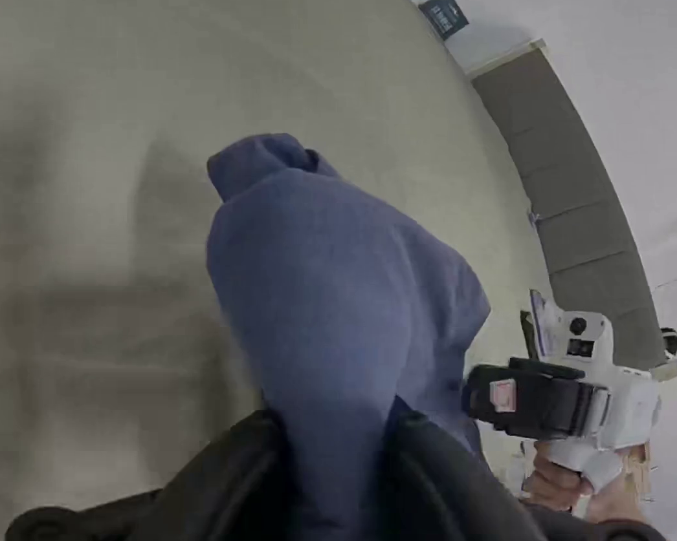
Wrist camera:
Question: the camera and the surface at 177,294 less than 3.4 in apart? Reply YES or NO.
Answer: NO

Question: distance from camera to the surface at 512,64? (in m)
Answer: ~1.091 m

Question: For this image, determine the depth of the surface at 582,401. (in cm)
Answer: ~19.6 cm

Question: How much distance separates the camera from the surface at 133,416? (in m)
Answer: ~0.111 m

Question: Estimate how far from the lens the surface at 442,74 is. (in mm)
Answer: ~733 mm

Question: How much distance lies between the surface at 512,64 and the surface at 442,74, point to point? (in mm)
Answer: ~610 mm

